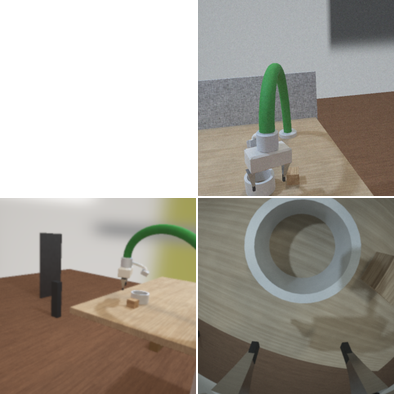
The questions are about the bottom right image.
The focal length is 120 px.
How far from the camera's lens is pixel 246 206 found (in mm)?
107

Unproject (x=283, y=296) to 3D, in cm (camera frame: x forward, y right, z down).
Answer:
(10.2, -1.1, 0.1)

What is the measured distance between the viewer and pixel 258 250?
9.4cm

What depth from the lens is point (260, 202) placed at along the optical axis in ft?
0.35

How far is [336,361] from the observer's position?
0.21m

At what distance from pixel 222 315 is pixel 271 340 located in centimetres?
9.3

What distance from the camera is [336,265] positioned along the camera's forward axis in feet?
0.37

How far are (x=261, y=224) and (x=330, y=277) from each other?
7.6 centimetres

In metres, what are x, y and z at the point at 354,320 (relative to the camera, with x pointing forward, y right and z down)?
(0.167, 0.090, 0.036)

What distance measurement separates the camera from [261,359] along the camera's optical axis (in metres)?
1.62

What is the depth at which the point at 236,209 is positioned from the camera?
0.11 metres

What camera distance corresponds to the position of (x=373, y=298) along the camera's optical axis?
0.15 meters

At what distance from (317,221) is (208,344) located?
2.36 meters

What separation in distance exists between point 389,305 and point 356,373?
142 millimetres

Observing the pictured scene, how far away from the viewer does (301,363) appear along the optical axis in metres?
1.61

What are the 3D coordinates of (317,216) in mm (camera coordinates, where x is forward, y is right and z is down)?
(109, 24, -85)

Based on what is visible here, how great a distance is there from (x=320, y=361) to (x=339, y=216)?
9.22 inches
